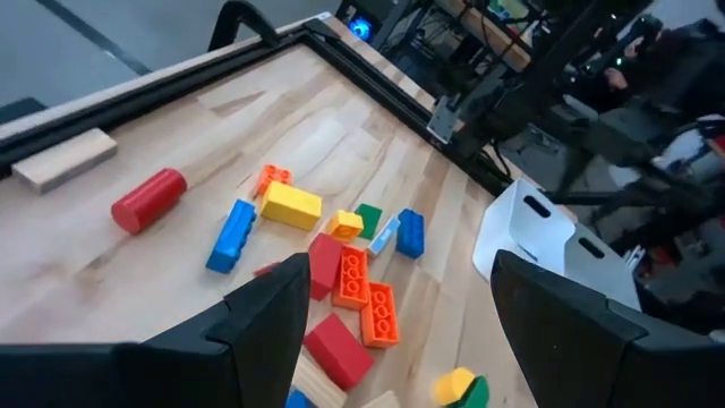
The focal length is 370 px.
Which word, left or right, makes 'the blue brick near (224, 255) is not to the ___ of the gripper' false from the camera's view?
A) left
B) right
-> A
A bar sliding in from the right side of the image would reach which one last, the wooden block near (53, 166) or the blue brick near (224, 255)?
A) the blue brick
B) the wooden block
-> B
Would 'it's to the left of the red block near (338, 351)' be a correct hint for locating the wooden block near (53, 166) in this photo?
A) no
B) yes
-> B
